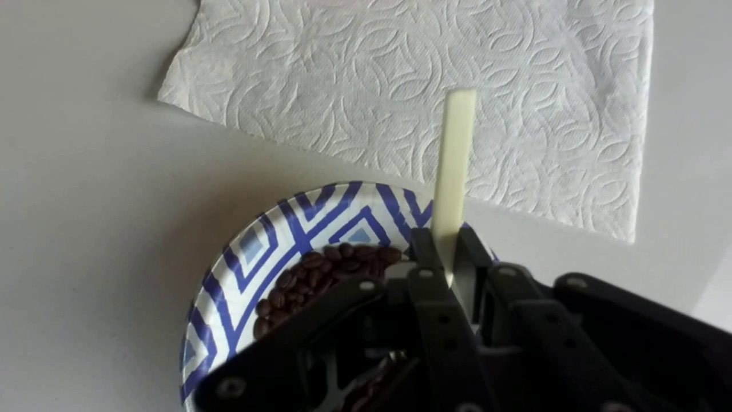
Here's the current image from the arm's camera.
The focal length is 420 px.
i need the depth for the bowl at (275, 246)
[mm] -> ~198mm
Find the depth of the white spoon at (455, 155). [mm] -> ~153mm
How far is point (34, 71) from me, looking through this camera? [mm] -> ~215mm
depth of point (114, 380)
[mm] -> ~193mm
What is the depth value of point (675, 307)? [mm] -> ~243mm
Report the depth value at point (587, 166). [mm] -> ~251mm
